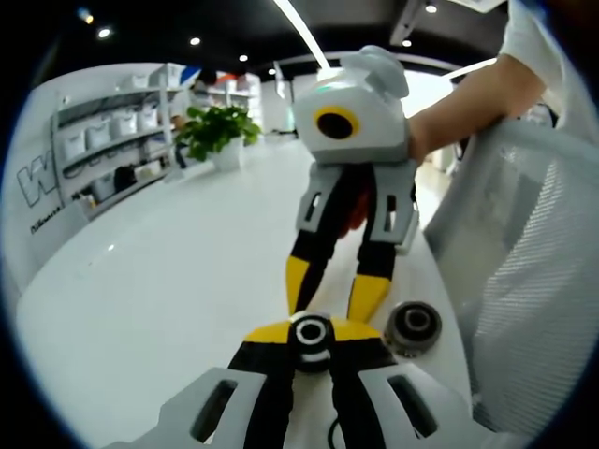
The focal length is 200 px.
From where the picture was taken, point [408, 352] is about 10.2 cm away.
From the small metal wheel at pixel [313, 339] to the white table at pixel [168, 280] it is 18.7 cm.
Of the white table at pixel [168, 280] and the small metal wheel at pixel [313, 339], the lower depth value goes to the small metal wheel.
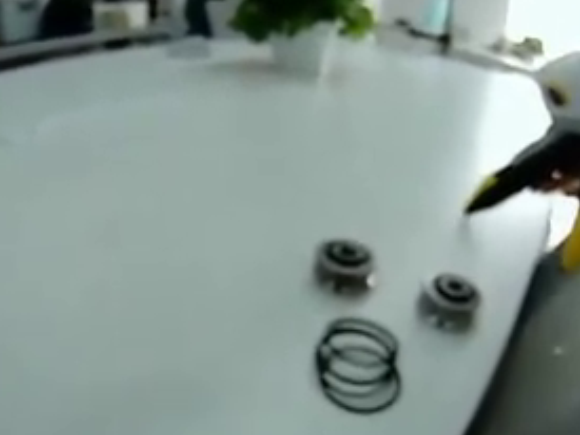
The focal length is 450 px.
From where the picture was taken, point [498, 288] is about 31.7 cm away.
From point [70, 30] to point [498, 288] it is 242.7 cm.
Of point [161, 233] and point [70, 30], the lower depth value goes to point [161, 233].
